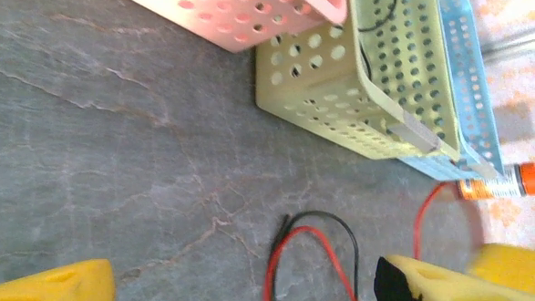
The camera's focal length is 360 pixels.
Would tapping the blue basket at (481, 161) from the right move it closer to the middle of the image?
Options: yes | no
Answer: yes
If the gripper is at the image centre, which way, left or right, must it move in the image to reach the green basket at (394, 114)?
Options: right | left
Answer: right
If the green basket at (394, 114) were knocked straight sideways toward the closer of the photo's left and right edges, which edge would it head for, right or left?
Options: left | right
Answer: right
